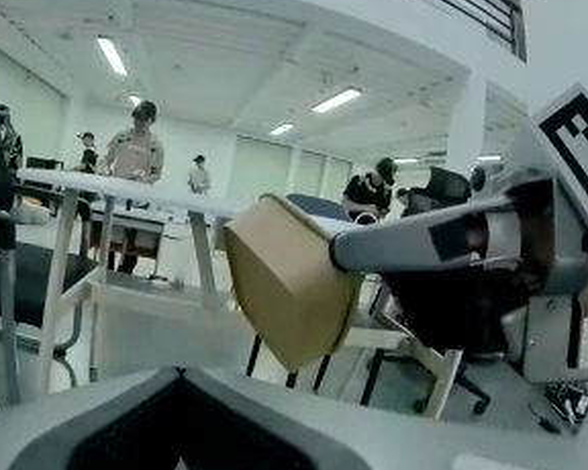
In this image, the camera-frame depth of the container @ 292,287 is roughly 20 centimetres.
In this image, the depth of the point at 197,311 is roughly 79 centimetres.
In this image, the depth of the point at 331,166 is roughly 597 centimetres.
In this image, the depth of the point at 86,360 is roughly 98 centimetres.
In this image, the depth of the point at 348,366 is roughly 171 centimetres.
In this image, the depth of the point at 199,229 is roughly 76 centimetres.
